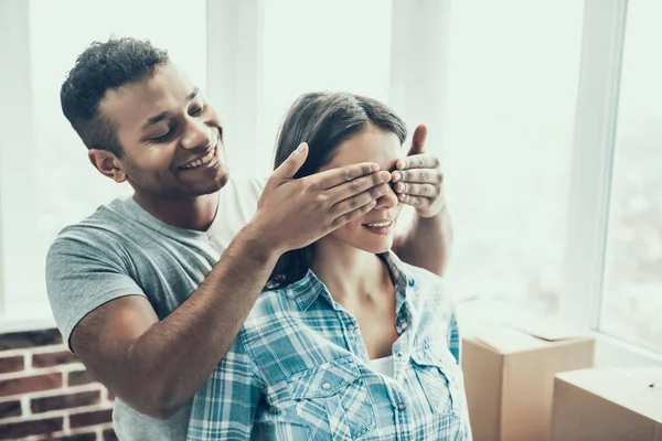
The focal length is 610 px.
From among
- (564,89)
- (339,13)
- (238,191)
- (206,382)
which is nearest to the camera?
(206,382)

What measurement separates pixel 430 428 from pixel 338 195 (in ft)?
1.58

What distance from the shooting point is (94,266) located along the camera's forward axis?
1.23 meters

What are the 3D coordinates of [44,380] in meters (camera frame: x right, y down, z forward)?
(-0.97, 0.54, 2.07)

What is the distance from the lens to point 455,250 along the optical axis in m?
2.53

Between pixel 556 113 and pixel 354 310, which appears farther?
pixel 556 113

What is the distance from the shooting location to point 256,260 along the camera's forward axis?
1071 millimetres

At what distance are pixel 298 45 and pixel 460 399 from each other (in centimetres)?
161

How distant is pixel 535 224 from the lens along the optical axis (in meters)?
2.18

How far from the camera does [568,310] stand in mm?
2002

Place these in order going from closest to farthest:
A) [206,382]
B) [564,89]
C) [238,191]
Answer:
[206,382]
[238,191]
[564,89]

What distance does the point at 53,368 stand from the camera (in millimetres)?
2082

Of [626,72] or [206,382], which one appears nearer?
[206,382]

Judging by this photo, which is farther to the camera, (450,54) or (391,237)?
(450,54)

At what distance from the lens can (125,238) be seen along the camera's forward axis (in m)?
1.31

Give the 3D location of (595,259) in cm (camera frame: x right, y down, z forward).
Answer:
(83, 12, 191)

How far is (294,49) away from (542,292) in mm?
1312

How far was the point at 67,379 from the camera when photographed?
2.10 metres

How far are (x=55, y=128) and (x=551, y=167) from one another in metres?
1.71

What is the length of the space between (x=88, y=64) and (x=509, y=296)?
1.70 metres

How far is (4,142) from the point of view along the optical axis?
205 centimetres

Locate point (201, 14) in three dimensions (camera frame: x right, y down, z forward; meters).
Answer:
(-0.49, -0.77, 2.30)

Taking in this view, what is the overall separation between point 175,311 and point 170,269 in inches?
9.0
